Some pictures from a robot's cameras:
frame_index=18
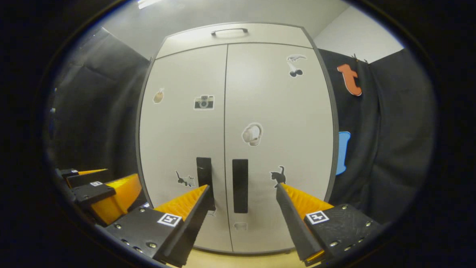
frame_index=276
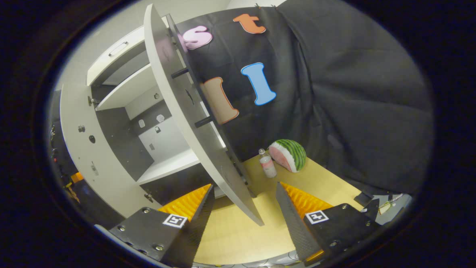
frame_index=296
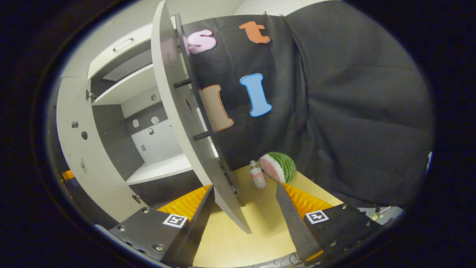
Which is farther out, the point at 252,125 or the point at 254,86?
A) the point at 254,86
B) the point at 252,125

B) the point at 252,125

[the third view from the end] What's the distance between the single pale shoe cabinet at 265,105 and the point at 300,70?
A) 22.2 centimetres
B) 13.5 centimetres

B) 13.5 centimetres

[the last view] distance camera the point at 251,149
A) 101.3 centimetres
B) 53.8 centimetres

A) 101.3 centimetres

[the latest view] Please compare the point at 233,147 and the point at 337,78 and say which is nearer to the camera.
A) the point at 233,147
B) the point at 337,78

B) the point at 337,78

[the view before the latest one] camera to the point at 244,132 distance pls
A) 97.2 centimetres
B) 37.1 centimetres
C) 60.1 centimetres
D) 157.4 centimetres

A) 97.2 centimetres

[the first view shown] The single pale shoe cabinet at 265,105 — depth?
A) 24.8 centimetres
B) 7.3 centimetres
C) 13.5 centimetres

A) 24.8 centimetres

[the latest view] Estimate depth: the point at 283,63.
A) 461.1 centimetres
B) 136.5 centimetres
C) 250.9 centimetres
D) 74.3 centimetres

D) 74.3 centimetres

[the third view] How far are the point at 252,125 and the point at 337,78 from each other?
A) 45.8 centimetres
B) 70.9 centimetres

B) 70.9 centimetres

